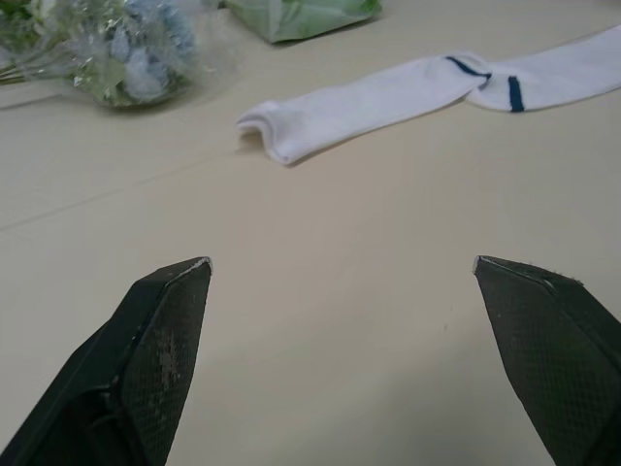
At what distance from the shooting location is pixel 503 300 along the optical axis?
88 mm

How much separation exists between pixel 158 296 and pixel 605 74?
37.2 centimetres

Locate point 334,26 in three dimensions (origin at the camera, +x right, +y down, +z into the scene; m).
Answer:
(0.027, -0.229, 0.427)

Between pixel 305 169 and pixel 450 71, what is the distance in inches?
6.72

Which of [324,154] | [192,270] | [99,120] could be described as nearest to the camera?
[192,270]

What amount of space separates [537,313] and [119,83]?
0.325 metres

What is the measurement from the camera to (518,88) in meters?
0.297

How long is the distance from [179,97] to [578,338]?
0.378m

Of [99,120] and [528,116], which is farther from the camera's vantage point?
[99,120]

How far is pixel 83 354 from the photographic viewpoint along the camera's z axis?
60 mm

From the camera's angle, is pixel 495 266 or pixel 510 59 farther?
pixel 510 59

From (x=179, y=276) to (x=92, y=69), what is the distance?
0.297 meters

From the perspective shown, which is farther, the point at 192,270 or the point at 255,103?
the point at 255,103

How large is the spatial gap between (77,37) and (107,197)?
0.439 ft

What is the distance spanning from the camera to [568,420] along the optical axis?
2.63 inches

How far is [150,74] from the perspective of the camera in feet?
0.975

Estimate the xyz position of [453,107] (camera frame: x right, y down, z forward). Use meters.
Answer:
(0.110, -0.095, 0.293)

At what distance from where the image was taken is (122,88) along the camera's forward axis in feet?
0.991

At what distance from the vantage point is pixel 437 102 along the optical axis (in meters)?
0.299

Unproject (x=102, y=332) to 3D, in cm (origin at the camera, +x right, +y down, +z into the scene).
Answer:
(-3.4, 1.7, 6.3)

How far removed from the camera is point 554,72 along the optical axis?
31.0 centimetres

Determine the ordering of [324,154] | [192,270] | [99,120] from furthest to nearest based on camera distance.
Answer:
[99,120]
[324,154]
[192,270]

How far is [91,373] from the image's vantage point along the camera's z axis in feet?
0.188
